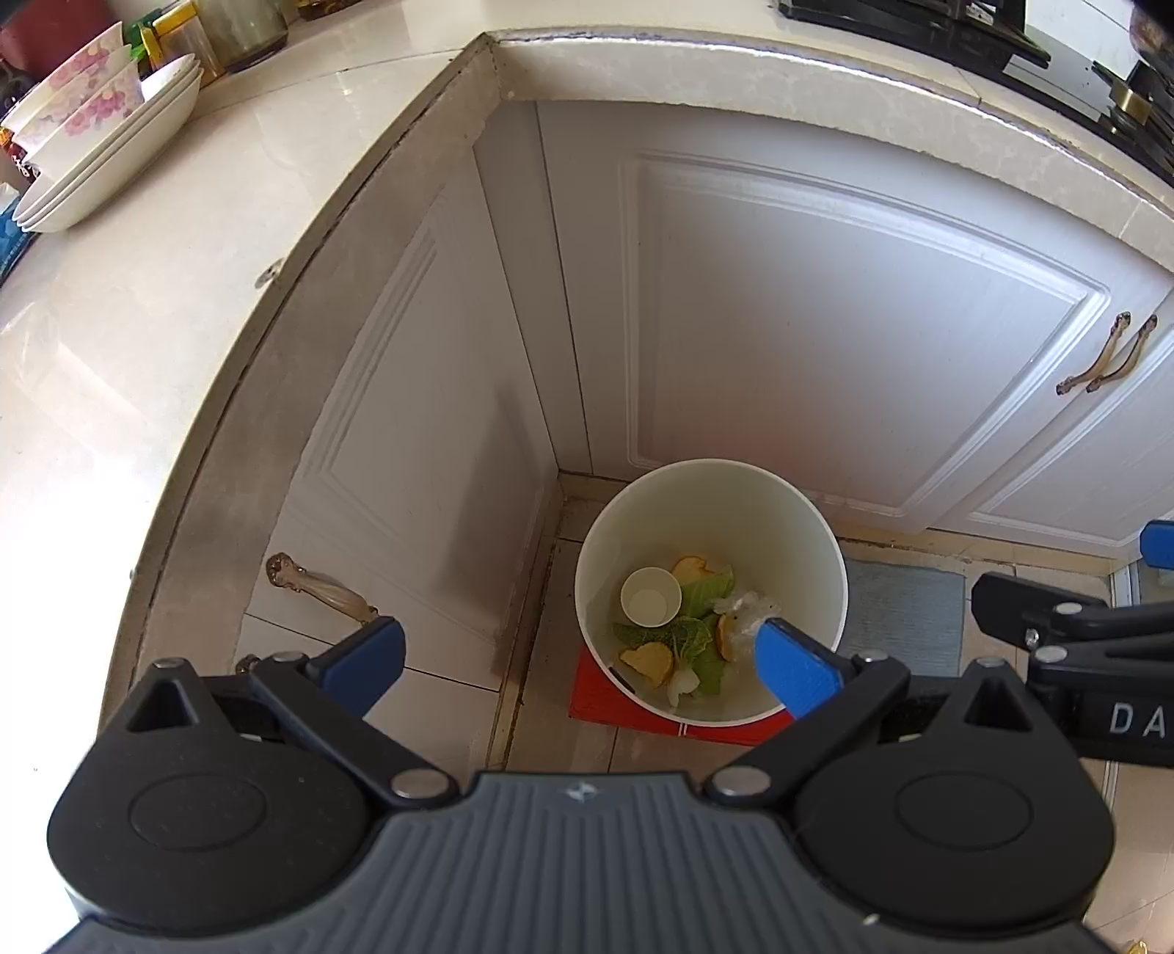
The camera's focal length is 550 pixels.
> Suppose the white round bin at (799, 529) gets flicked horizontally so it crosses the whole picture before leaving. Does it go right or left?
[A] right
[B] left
[B]
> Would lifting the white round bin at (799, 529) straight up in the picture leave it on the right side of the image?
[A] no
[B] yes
[B]
